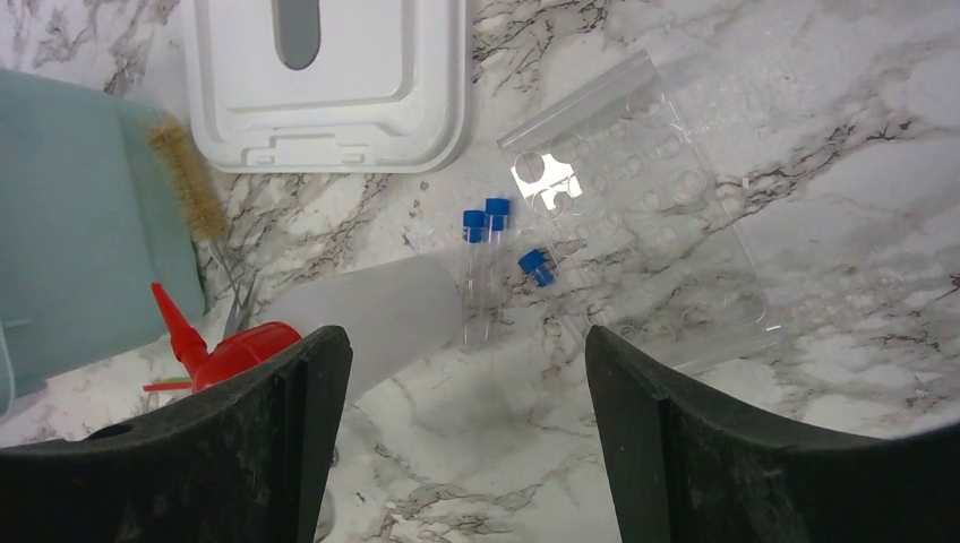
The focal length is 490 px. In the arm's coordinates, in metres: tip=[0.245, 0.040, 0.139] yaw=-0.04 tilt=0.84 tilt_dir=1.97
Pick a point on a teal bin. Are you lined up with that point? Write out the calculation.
Teal bin: pixel (94, 236)
Spot straight below the gripper: (575, 280)
Offset right in the picture: about -0.288 m
Offset up in the picture: about 0.023 m
Picture right, in the arm's axes = (cos(yaw), sin(yaw)) = (cos(-0.04), sin(-0.04)) = (0.999, -0.040)
Picture up, in the arm's axes = (-sin(yaw), cos(yaw)) = (0.040, 0.999)
Move = offset right * picture right + offset up * picture up = -0.288 * (0.999, -0.040) + 0.023 * (0.040, 0.999) = (-0.287, 0.034) m
Goal = tip + move = (0.245, 0.040) + (-0.287, 0.034) = (-0.042, 0.074) m
Distance to move = sqrt((-0.287)^2 + 0.034^2) = 0.289 m
Lined up (within 0.02 m)? 0.289 >= 0.02, so no
